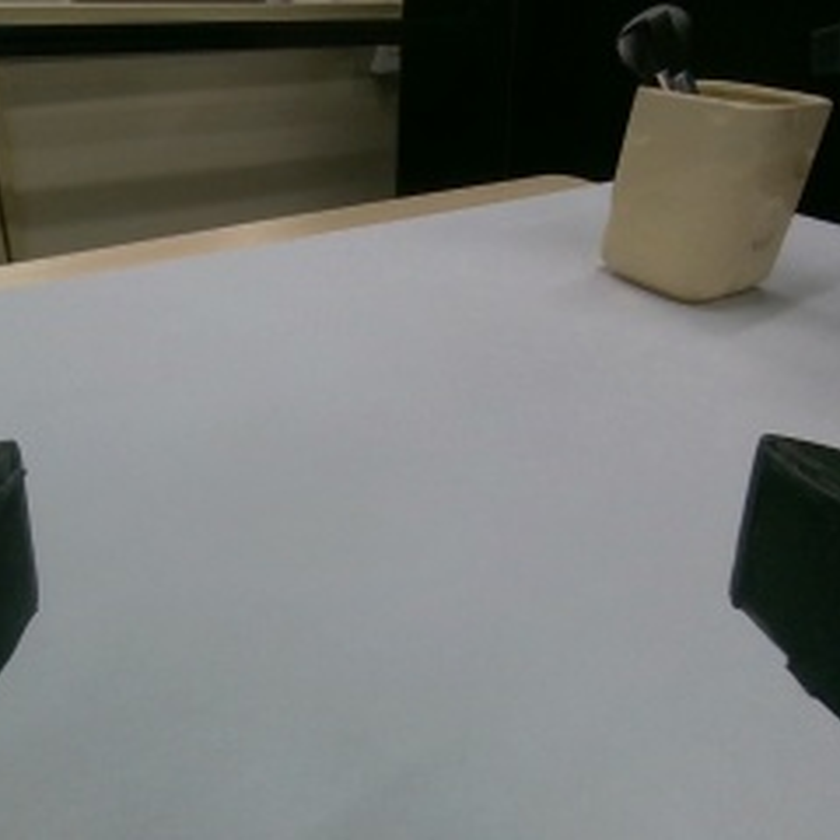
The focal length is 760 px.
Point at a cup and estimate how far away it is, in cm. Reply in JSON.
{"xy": [722, 145], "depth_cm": 39.0}
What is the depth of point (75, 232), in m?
1.565
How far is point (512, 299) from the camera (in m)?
0.434
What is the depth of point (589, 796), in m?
0.178
